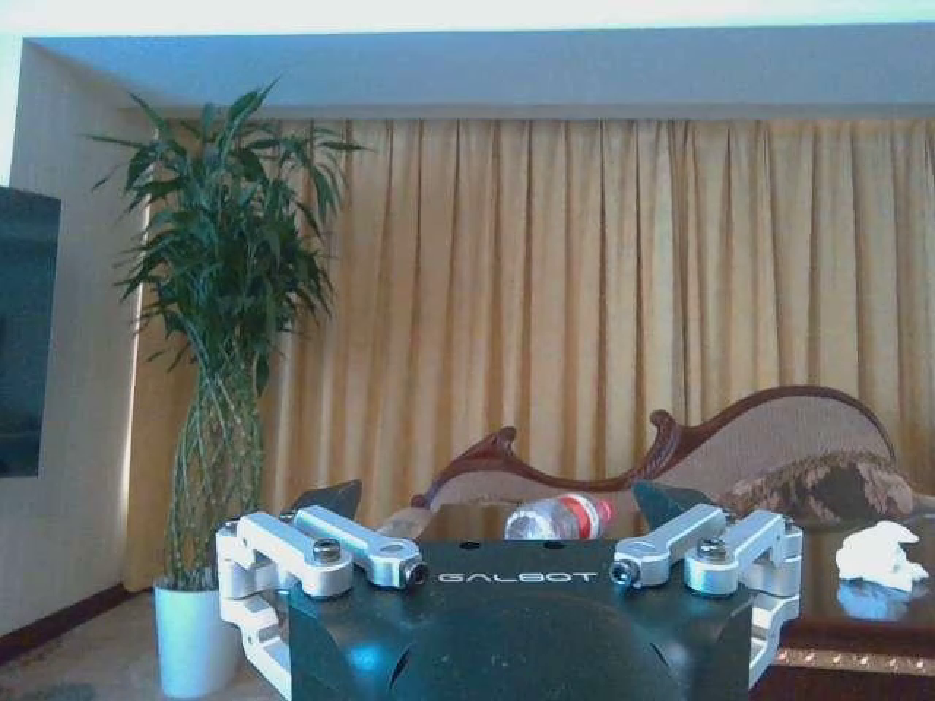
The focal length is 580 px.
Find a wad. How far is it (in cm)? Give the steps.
Pixel: (880, 555)
Opposite edges: (878, 585), (890, 521)
Apparent span = √((890 - 878)² + (585 - 521)²) = 65 px
True span ≈ 6.4 cm
Distance = focal length · true span / apparent span = 580 · 6.4 / 65 = 57.1 cm
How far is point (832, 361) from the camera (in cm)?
256.3
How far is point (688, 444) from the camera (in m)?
2.067
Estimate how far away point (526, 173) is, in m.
2.715
